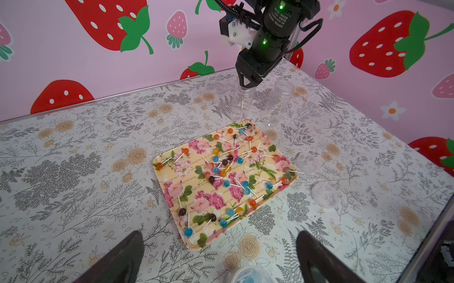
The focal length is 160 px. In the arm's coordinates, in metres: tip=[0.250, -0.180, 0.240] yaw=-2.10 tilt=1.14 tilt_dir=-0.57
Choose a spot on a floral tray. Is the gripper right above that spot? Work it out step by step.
Floral tray: at (207, 198)
Going straight down, the gripper lands at: (209, 265)
Error right in the picture: about -0.010 m
Error up in the picture: about 0.109 m
Picture right, in the arm's axes = (cos(yaw), sin(yaw)) = (cos(-2.10), sin(-2.10)) = (-0.505, -0.863)
Picture up, in the arm's axes = (-sin(yaw), cos(yaw)) = (0.863, -0.505)
Move = error right * picture right + error up * picture up = -0.010 * (-0.505, -0.863) + 0.109 * (0.863, -0.505) = (0.099, -0.046) m
New position = tip + move = (0.250, -0.180) + (0.099, -0.046) = (0.349, -0.226) m
Distance to move = sqrt(0.099^2 + (-0.046)^2) = 0.109 m
Lined up (within 0.02 m)? 0.109 >= 0.02, so no
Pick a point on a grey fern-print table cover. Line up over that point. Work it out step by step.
Grey fern-print table cover: at (81, 193)
Going straight down, the gripper lands at: (209, 265)
Error right in the picture: about -0.270 m
Error up in the picture: about 0.113 m
Picture right, in the arm's axes = (cos(yaw), sin(yaw)) = (cos(-2.10), sin(-2.10)) = (-0.505, -0.863)
Picture up, in the arm's axes = (-sin(yaw), cos(yaw)) = (0.863, -0.505)
Move = error right * picture right + error up * picture up = -0.270 * (-0.505, -0.863) + 0.113 * (0.863, -0.505) = (0.234, 0.176) m
New position = tip + move = (0.250, -0.180) + (0.234, 0.176) = (0.484, -0.004) m
Distance to move = sqrt(0.234^2 + 0.176^2) = 0.293 m
Already lined up (within 0.02 m)? 0.293 >= 0.02, so no
